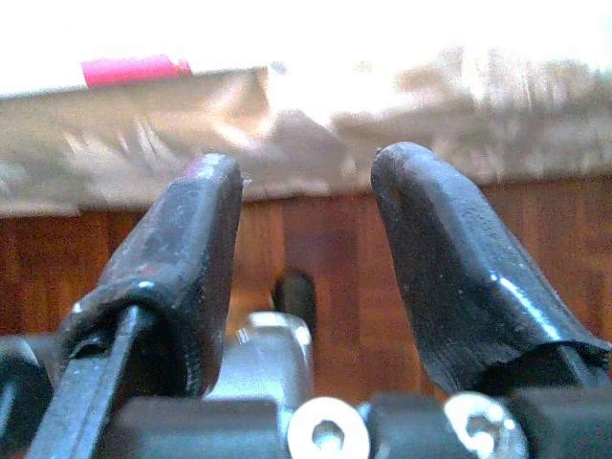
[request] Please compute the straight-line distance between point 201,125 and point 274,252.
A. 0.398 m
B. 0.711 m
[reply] A
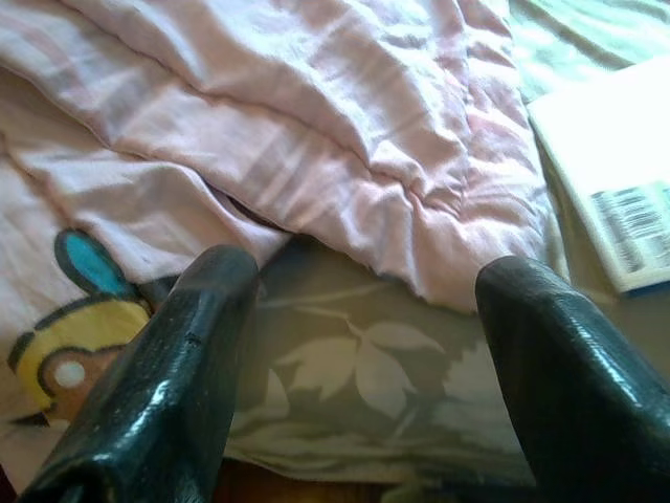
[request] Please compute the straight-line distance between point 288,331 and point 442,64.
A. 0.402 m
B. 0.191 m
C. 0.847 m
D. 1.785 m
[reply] B
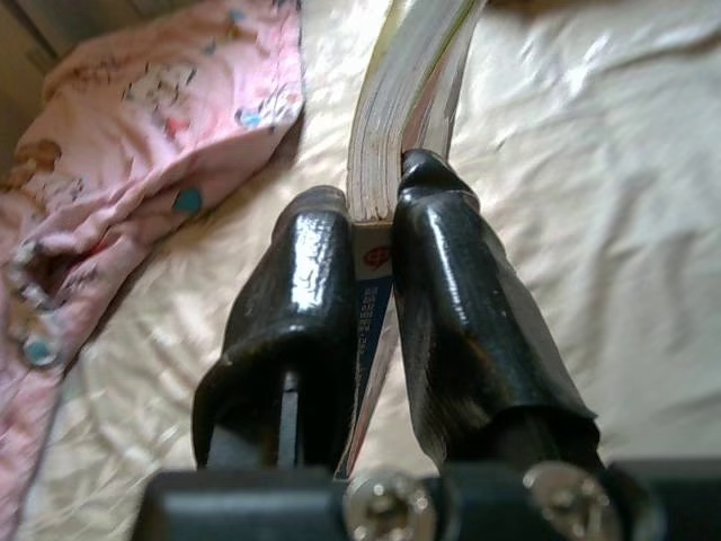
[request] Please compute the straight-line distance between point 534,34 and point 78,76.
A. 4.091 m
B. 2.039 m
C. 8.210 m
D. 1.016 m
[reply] D
